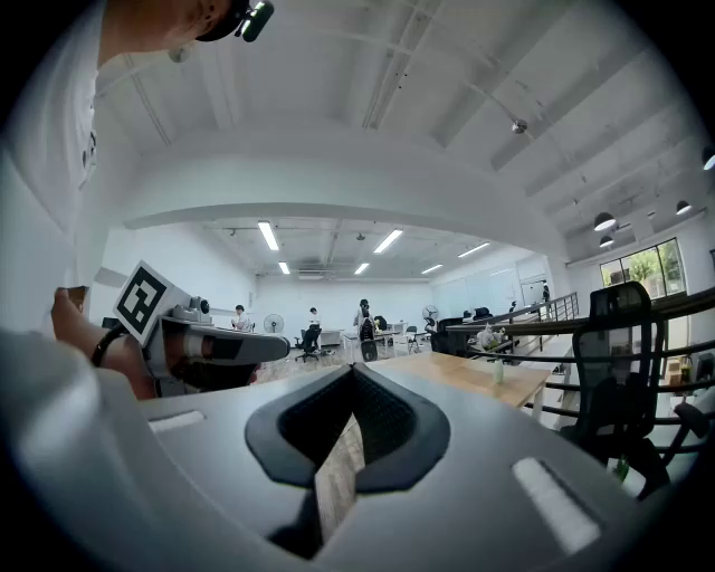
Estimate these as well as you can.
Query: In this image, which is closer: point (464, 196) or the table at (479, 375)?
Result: The table at (479, 375), it seems.
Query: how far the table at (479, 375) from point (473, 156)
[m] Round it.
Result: Close to 3.6 m.
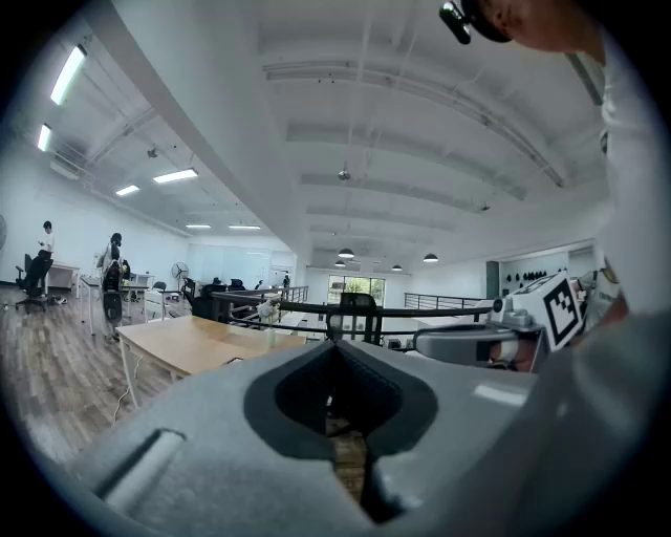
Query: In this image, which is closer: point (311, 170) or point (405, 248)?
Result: Point (311, 170), it seems.
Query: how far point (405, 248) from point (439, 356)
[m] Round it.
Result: Close to 7.4 m.
